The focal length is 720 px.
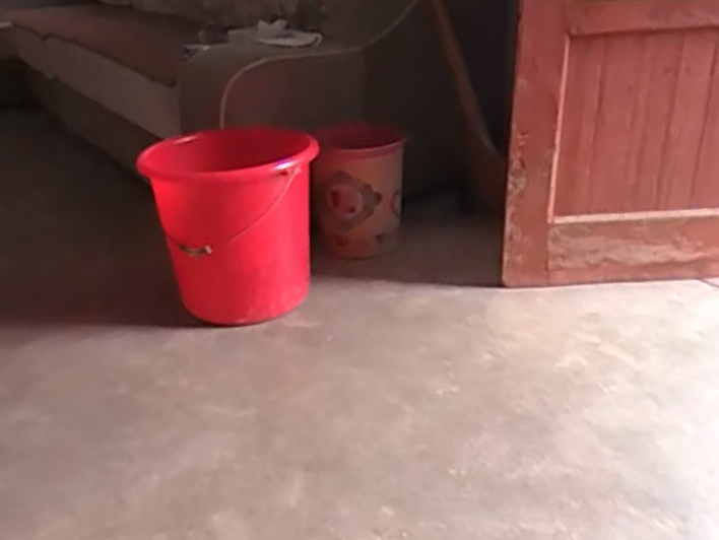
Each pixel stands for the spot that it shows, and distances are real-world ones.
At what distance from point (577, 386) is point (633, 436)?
15.5cm

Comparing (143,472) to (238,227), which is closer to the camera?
(143,472)

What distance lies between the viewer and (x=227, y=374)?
136.2 centimetres

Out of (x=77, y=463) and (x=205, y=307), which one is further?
(x=205, y=307)

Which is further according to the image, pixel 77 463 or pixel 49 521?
pixel 77 463

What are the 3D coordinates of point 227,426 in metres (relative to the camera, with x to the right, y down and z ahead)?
(-0.221, 0.264, 1.211)

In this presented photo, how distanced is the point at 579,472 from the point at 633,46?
2.800 feet

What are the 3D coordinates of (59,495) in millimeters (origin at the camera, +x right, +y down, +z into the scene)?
(-443, 334, 1063)

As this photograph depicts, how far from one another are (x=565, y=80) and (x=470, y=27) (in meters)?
0.717

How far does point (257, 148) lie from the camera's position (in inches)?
60.52

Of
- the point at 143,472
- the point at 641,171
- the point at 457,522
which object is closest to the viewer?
the point at 457,522

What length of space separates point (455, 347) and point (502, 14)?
1.132 metres

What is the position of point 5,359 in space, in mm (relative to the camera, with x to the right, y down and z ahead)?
(-722, 183, 1468)

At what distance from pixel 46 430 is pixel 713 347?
1.230 metres

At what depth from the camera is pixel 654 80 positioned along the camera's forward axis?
1.463m

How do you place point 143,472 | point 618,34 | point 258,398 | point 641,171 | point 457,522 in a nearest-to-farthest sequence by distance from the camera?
point 457,522 < point 143,472 < point 258,398 < point 618,34 < point 641,171

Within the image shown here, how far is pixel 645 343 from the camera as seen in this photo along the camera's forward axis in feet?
4.558

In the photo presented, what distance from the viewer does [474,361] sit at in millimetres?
1360

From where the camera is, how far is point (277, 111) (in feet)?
6.373

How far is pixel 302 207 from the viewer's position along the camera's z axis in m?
1.485

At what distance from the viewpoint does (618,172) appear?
1549 mm

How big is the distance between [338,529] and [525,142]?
2.901 feet

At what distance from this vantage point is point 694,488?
3.379 feet
